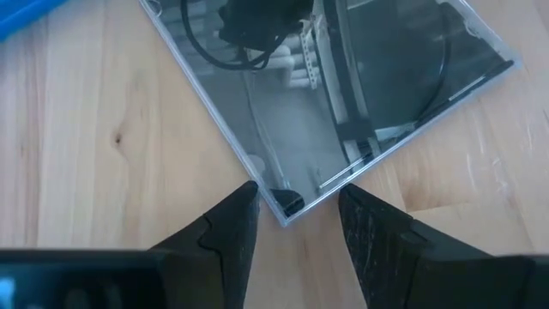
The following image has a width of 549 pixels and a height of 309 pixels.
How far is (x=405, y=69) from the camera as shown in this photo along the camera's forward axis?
0.11m

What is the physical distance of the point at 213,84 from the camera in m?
0.11

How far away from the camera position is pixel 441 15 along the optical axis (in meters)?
0.12

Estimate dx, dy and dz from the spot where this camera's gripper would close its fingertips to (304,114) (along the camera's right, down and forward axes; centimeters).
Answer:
(0.2, -3.4, 0.0)

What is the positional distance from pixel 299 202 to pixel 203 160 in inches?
1.55

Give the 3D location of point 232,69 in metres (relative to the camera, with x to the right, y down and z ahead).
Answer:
(-0.017, -0.034, 0.113)

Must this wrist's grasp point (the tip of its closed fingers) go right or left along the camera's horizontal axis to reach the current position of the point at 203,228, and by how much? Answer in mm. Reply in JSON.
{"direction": "left", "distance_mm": 28}

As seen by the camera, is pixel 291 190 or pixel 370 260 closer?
pixel 370 260

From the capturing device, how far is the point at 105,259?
0.03 metres

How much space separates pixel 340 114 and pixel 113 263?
0.09 metres

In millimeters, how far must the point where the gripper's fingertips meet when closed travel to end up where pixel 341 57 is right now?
61

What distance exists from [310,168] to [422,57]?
6.8cm

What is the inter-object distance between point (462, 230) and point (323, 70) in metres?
0.08

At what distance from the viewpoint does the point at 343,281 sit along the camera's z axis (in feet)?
0.31

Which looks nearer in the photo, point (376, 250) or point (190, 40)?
point (376, 250)

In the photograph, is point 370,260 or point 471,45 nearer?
point 370,260

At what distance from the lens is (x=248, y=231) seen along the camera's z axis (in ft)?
0.28

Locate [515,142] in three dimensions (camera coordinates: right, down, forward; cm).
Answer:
(9.7, -0.5, 10.9)

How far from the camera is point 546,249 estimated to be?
102 mm

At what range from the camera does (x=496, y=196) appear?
10.3 cm

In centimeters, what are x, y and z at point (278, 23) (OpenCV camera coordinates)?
(0.2, -5.5, 11.6)

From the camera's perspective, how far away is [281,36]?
0.12 m

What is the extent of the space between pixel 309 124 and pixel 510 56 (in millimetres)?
94

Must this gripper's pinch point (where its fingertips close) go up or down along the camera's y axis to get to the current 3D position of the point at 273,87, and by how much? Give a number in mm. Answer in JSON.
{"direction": "up", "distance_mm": 45}

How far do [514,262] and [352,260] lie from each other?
6.1 centimetres
